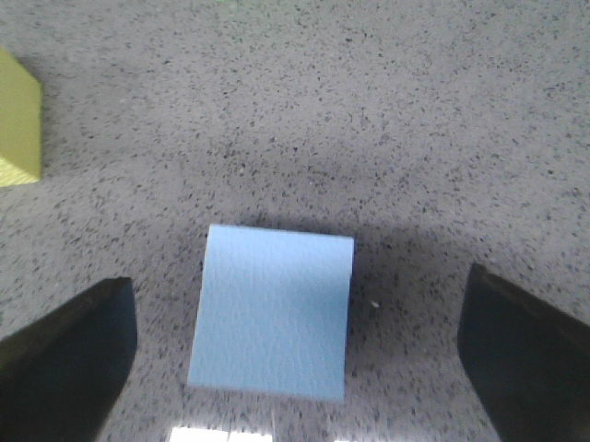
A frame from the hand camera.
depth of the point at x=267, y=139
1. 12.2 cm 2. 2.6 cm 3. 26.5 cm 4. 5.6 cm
3. 26.5 cm
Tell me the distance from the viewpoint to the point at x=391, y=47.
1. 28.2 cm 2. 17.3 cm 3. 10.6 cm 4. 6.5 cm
1. 28.2 cm
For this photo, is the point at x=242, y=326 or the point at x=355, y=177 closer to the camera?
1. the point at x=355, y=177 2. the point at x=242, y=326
2. the point at x=242, y=326
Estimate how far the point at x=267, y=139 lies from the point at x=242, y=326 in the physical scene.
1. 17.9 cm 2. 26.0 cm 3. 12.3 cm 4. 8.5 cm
3. 12.3 cm
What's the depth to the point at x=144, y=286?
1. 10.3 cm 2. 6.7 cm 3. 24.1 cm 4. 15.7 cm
3. 24.1 cm
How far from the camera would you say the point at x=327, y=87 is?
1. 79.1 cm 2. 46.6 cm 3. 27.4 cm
3. 27.4 cm
